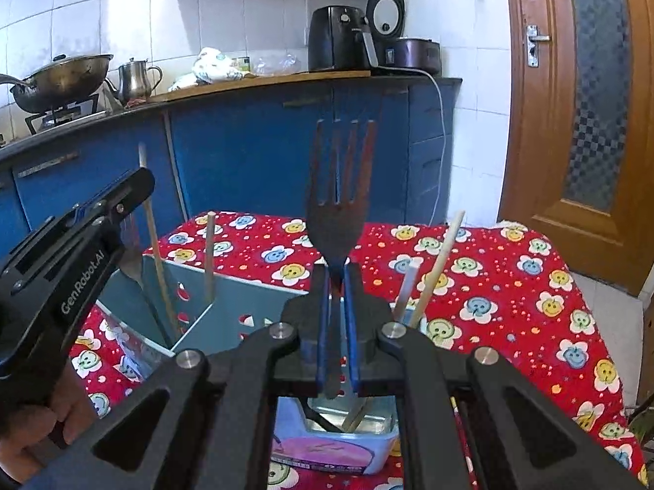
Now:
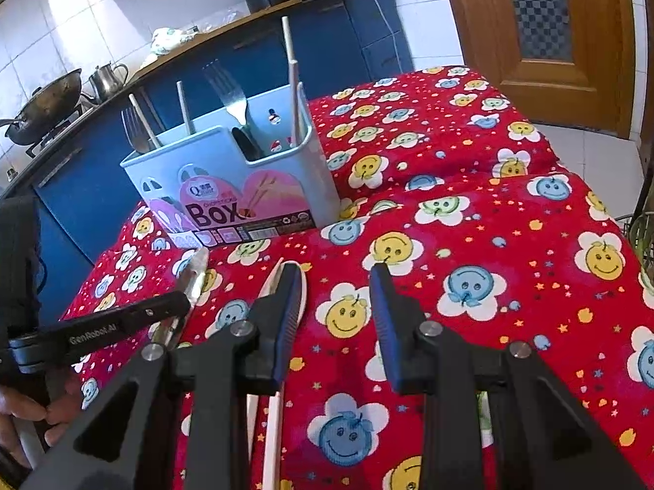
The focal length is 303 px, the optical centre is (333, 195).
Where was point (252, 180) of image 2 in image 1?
[310, 440]
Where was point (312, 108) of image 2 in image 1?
[364, 241]
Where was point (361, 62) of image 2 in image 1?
[404, 159]
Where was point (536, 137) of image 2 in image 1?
[616, 387]
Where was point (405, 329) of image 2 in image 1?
on the gripper
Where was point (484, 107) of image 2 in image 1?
[572, 325]
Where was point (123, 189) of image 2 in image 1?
hidden
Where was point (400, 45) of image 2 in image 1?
[447, 149]
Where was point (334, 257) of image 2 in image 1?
out of view
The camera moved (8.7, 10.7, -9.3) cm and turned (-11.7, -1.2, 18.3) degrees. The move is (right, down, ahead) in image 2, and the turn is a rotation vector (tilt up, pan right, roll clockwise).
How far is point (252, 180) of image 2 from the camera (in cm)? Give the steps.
Same point in image 1: (310, 440)
Lens distortion: too large to triangulate
Depth by eye ~ 22.8 cm
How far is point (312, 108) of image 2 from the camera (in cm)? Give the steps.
Same point in image 1: (364, 241)
Lens distortion: small
With the camera's turn undone = (364, 241) rotated by (11.7, 1.2, -18.3) degrees = (373, 167)
Shift in x = 373 - 312 = 61 px
Pixels from centre = 373 - 333 = 40 px
Depth = (focal length * move right - pixels from centre * move ahead) / shift = (303 * 8.7 - 40 * (-9.3)) / 61 = (2636.1 - (-372)) / 61 = 3008.1 / 61 = 49.3 cm
